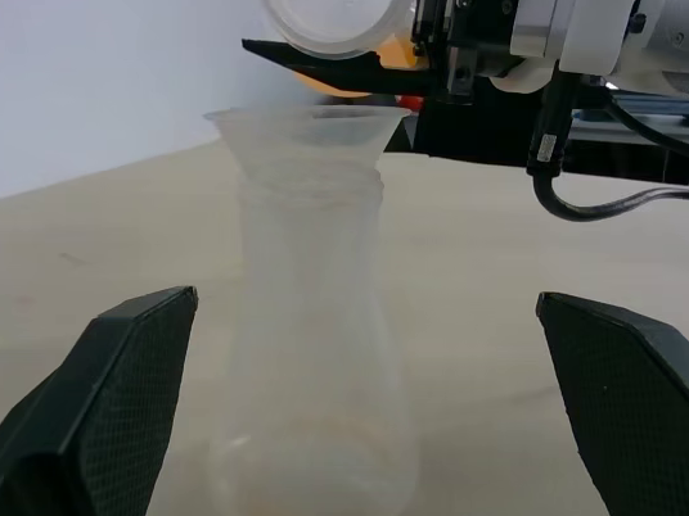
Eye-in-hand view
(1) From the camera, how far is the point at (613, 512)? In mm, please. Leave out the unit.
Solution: 74
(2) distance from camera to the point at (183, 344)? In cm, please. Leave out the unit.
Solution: 9.4
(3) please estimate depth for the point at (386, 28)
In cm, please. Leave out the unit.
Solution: 18.0
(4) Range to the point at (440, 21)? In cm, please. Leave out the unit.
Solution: 18.6
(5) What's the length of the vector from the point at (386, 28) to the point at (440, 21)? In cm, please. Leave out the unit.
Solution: 2.2
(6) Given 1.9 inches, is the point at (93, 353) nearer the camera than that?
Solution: No
